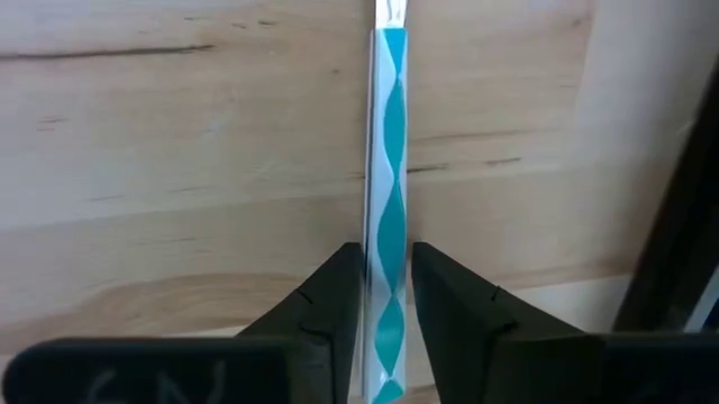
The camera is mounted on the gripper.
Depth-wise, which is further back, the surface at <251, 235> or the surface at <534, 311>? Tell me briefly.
The surface at <251, 235>, it's more distant.
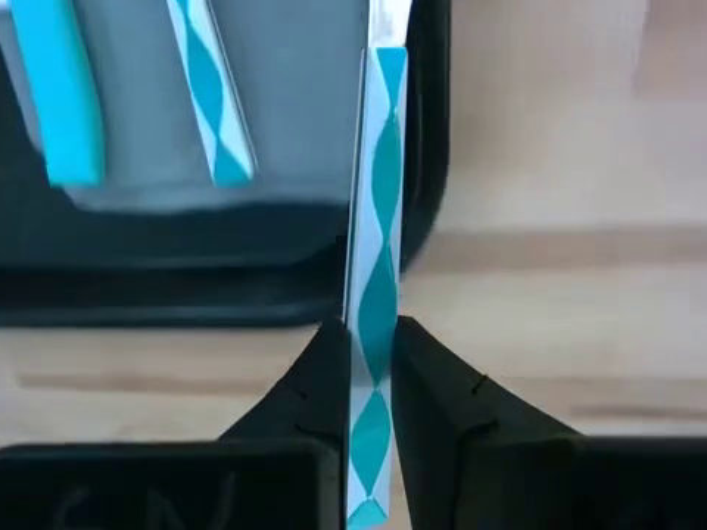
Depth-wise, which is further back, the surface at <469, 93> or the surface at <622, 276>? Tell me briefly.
The surface at <622, 276>, it's more distant.
